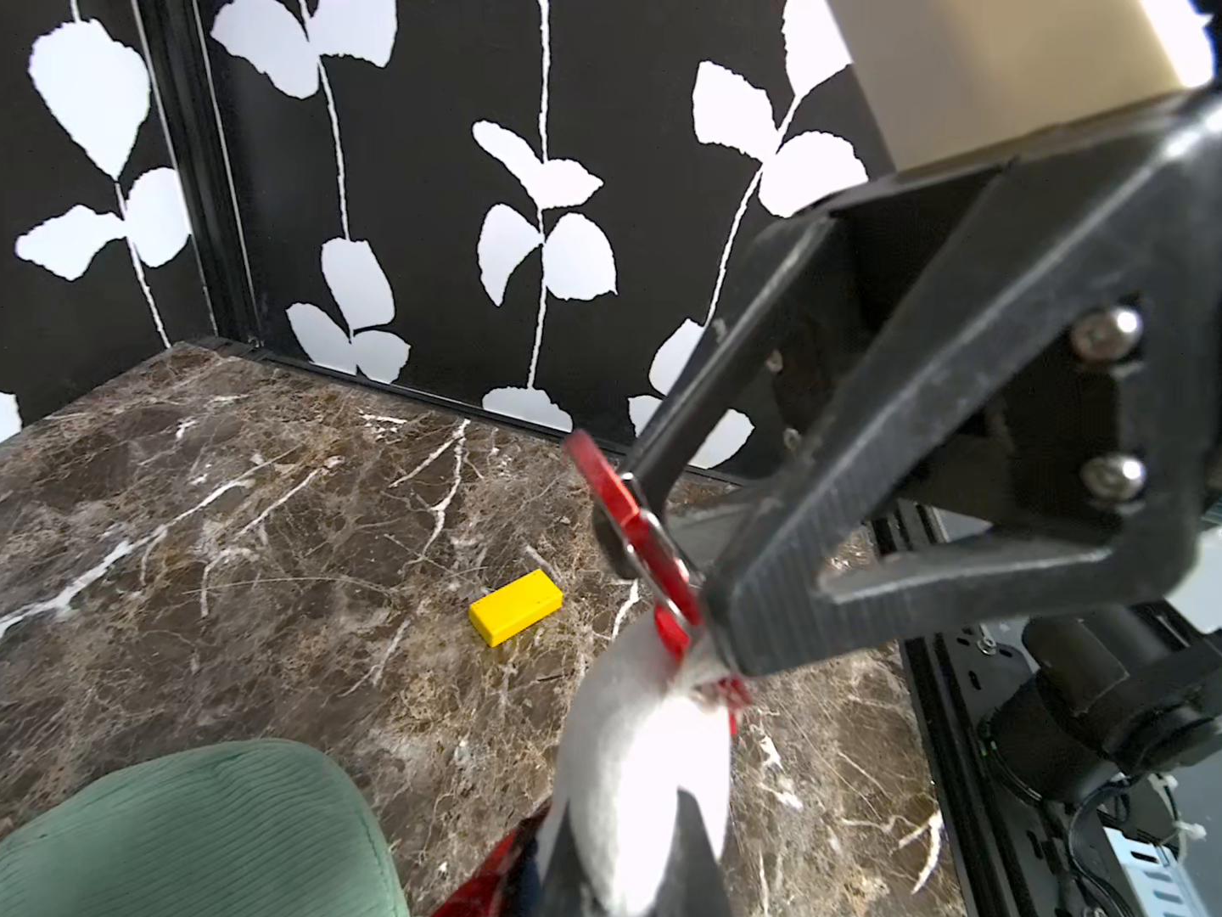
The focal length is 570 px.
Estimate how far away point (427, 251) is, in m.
0.570
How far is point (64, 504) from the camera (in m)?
0.396
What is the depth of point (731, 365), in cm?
10.8
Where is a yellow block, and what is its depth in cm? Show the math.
Pixel: (509, 610)
Edge pixels: (476, 629), (553, 584)
Size in the image = √((553 − 476)² + (629 − 584)²) = 89 px
Actual size ≈ 6.0 cm
Distance from the camera = focal length × actual size ÷ size in the image = 570 × 6.0 ÷ 89 = 38.4 cm
